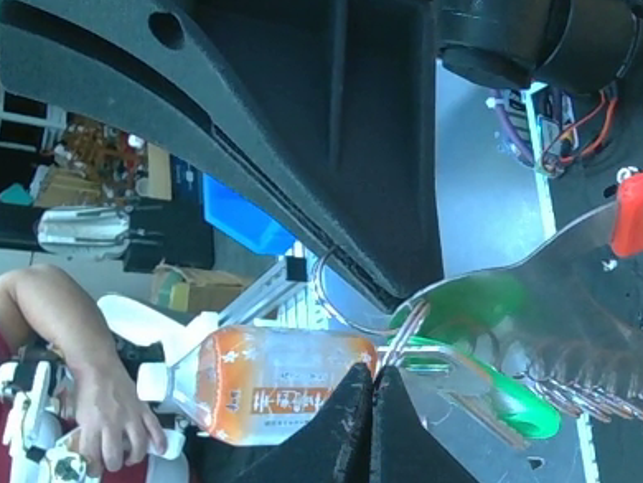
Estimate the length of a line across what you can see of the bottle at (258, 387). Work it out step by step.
True size ~ 9.7 cm
Edges: (258, 327), (258, 444)
Apparent size = 444 - 327 = 117 px
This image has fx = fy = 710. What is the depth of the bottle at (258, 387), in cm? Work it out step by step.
Distance from the camera = focal length * true size / apparent size = 710 * 9.7 / 117 = 58.9 cm
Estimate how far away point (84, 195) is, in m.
4.290
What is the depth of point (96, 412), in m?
0.850
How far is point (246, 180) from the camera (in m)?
0.164
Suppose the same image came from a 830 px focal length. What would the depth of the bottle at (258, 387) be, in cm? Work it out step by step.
Distance from the camera = focal length * true size / apparent size = 830 * 9.7 / 117 = 68.8 cm
